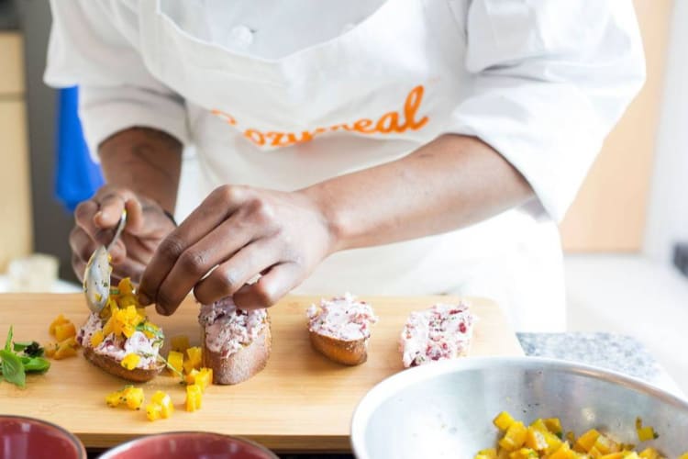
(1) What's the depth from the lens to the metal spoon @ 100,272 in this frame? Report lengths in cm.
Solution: 133.4 centimetres.
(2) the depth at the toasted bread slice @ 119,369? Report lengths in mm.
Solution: 1264 millimetres.
